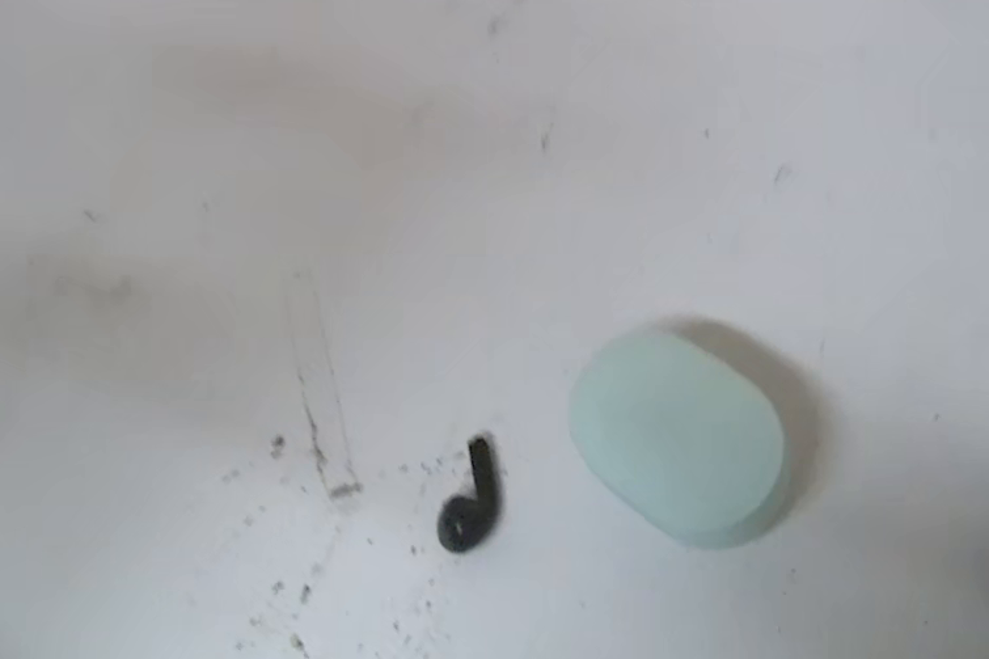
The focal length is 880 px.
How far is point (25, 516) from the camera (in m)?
0.32
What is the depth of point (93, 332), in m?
0.34
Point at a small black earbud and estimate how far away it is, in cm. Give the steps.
Position in the image: (472, 510)
Edge pixels: (453, 552), (494, 457)
Span in the image = √((494 − 453)² + (552 − 457)²) = 103 px
Actual span ≈ 2.8 cm
Depth = focal length × actual span / span in the image = 880 × 2.8 / 103 = 23.9 cm
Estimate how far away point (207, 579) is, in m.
0.28
